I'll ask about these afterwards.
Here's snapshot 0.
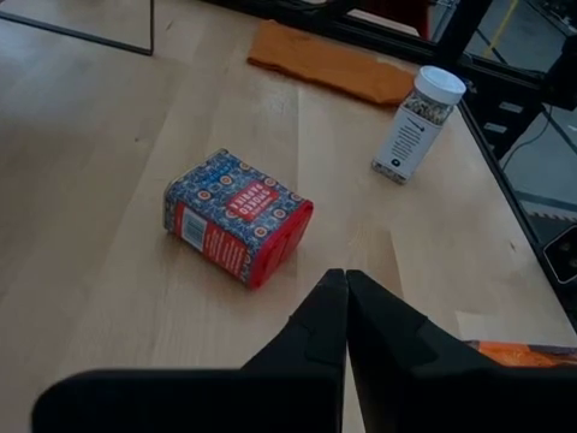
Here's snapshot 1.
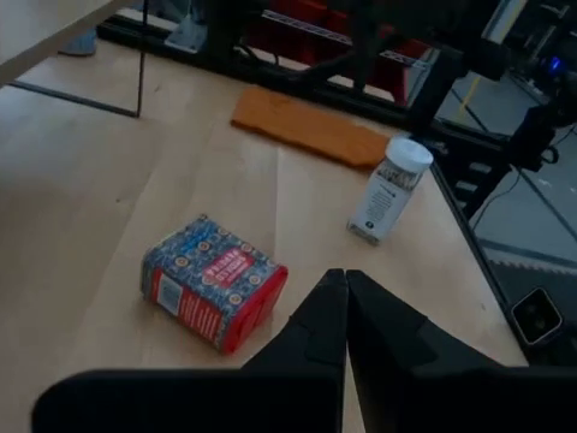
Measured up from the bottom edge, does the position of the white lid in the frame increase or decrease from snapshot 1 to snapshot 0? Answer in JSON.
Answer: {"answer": "increase"}
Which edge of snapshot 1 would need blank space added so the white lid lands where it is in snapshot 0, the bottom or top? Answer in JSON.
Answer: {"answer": "bottom"}
